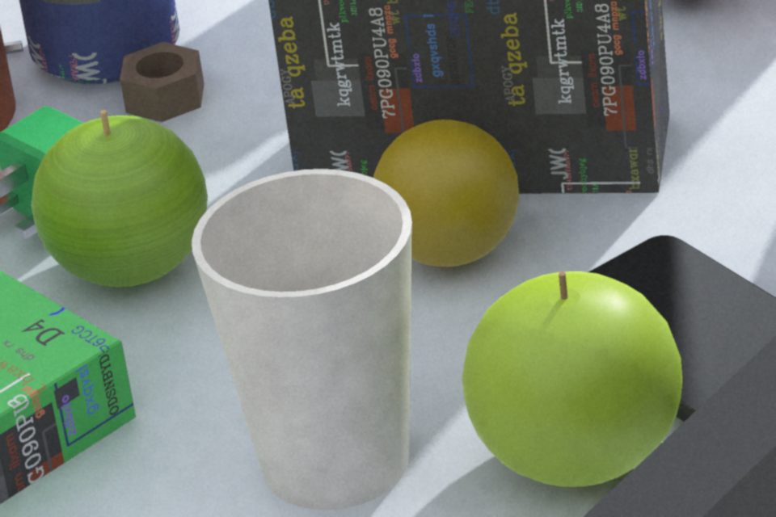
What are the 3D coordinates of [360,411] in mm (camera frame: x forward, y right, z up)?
(1190, -9, -53)

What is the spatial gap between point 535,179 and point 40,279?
0.656 ft

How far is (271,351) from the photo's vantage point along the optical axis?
1170 mm

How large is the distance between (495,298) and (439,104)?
86 mm

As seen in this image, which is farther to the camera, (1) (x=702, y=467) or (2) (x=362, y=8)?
(2) (x=362, y=8)

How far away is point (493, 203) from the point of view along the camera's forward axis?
130.1cm

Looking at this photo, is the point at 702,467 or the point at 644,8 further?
the point at 644,8

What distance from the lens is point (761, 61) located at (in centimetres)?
142.7

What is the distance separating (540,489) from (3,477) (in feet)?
0.635

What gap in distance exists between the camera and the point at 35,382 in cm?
123.6

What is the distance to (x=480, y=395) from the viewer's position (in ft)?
3.893

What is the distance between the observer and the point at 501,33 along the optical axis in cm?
132.3

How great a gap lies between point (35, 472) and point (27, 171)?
0.167 meters

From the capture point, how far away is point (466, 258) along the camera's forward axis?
131.1cm

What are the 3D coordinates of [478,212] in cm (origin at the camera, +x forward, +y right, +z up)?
(129.8, 3.4, 1.8)

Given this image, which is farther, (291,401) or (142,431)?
(142,431)

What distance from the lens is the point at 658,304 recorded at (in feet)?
4.208
